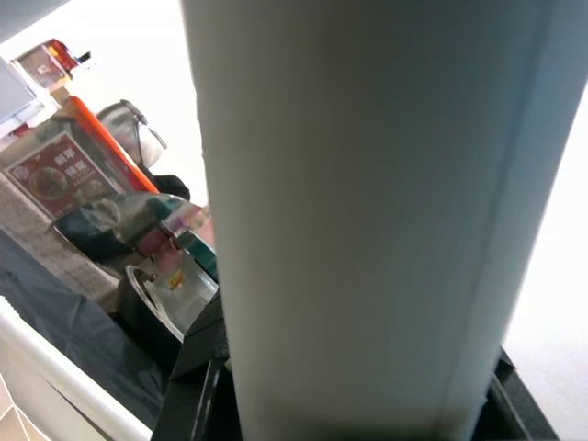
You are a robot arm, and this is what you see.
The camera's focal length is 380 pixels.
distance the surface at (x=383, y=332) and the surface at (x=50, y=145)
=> Close to 46.7 in.
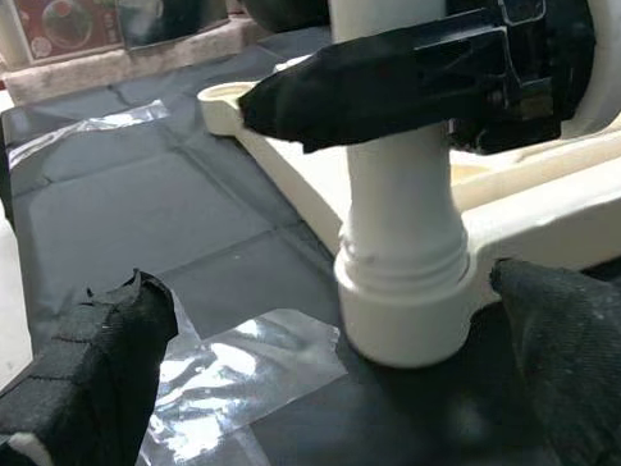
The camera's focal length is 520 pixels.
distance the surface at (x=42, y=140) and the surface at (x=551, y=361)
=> Close to 22.0 in.
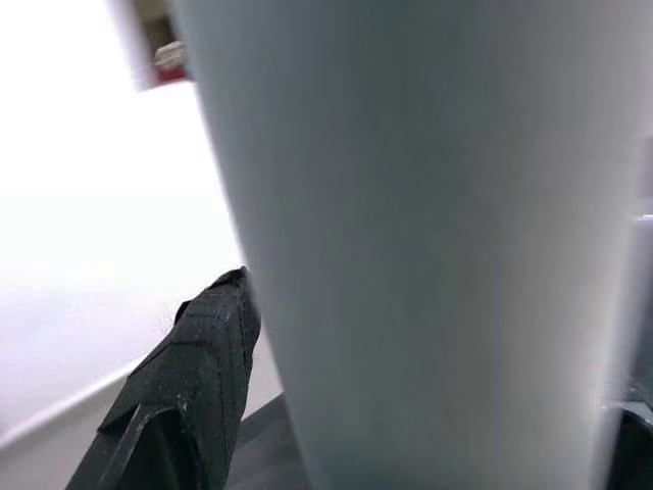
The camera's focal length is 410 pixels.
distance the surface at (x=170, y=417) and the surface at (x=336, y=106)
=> Close to 1.9 in.
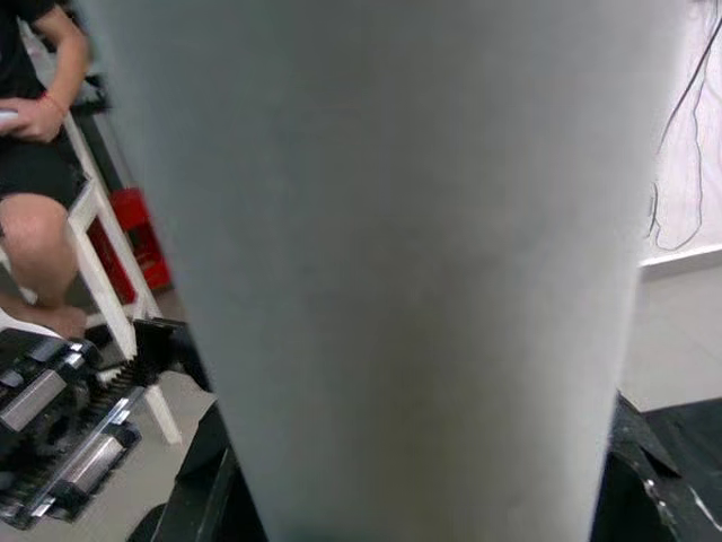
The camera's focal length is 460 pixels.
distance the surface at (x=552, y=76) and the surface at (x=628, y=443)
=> Close to 2.0 in.
